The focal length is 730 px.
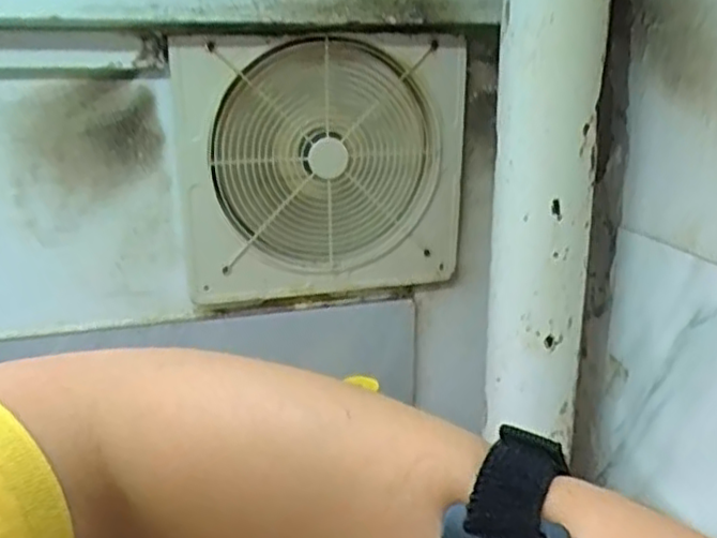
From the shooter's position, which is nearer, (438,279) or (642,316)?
(642,316)

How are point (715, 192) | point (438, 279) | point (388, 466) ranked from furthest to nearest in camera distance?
point (438, 279), point (715, 192), point (388, 466)

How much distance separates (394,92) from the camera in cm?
95.0

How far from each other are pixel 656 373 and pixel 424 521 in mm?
713

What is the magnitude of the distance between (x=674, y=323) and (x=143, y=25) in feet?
2.318

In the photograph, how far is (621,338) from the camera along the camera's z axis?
0.912m

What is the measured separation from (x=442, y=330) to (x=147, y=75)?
20.95 inches

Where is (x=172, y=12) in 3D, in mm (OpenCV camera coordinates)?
(-234, -323, 920)

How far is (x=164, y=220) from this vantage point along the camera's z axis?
3.033 ft

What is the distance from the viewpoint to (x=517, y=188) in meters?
0.811

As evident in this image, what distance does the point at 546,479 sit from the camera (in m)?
0.220

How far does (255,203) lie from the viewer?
97.9 cm

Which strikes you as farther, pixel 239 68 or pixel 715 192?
pixel 239 68

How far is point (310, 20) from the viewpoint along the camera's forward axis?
2.848 ft

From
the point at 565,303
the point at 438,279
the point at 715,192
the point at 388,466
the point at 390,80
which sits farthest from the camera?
the point at 438,279

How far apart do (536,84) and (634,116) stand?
17.1 centimetres

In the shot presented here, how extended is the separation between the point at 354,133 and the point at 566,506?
30.84 inches

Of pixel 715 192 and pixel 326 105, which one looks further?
pixel 326 105

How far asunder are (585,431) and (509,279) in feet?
0.990

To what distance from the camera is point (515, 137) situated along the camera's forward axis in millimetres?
802

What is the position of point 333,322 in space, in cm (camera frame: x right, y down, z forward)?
(-3.6, 7.5, 103.3)

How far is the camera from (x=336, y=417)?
0.225 meters

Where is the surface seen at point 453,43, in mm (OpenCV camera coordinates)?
(123, -292, 948)
